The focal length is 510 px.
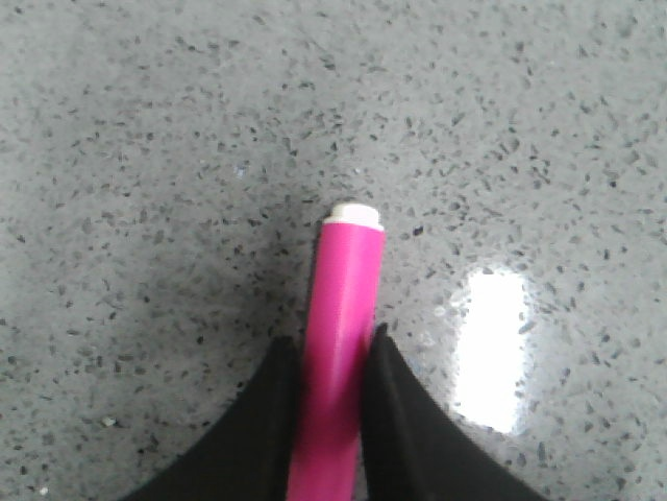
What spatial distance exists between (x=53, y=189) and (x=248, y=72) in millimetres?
61

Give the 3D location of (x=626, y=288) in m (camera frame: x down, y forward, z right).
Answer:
(0.014, 0.127, 0.072)

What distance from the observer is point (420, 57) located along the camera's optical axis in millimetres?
139

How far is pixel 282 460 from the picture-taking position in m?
0.069

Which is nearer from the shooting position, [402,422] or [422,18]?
[402,422]

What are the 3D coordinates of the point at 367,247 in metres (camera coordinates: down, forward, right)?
(0.004, 0.113, 0.007)

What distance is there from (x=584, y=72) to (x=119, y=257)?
0.429 ft

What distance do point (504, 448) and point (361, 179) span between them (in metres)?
0.074

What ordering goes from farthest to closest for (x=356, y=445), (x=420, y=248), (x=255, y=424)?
(x=420, y=248) > (x=356, y=445) > (x=255, y=424)

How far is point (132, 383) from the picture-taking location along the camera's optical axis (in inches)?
5.11

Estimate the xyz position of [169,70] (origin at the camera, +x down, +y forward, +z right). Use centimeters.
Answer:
(-4.4, 14.2, -4.5)

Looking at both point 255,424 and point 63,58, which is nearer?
point 255,424

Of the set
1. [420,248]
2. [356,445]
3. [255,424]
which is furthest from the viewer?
[420,248]

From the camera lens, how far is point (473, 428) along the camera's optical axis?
0.408ft

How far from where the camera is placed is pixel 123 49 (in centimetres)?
14.3

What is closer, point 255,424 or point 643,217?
point 255,424

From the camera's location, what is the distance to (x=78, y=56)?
0.144 meters

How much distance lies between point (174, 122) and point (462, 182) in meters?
0.078

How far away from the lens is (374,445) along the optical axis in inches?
3.61

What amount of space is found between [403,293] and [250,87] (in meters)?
0.069

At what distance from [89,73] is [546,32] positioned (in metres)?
0.124

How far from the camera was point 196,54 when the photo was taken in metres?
0.142

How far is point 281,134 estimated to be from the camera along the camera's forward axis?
0.138m
